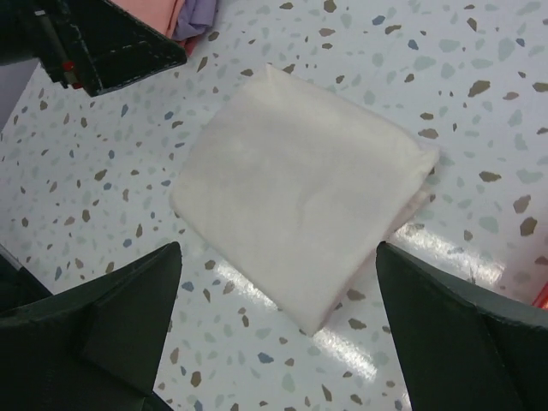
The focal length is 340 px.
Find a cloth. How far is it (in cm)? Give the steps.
Position in the image: (297, 179)
Opposite edges: (232, 263), (360, 107)
Size in the image = √((360 − 232)² + (263 − 107)²) = 202 px
True size ≈ 23.7 cm
Distance from the camera = focal length × true size ÷ size in the image = 340 × 23.7 ÷ 202 = 39.9 cm
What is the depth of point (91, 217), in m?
0.514
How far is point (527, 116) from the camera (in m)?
0.344
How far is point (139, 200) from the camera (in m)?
0.489
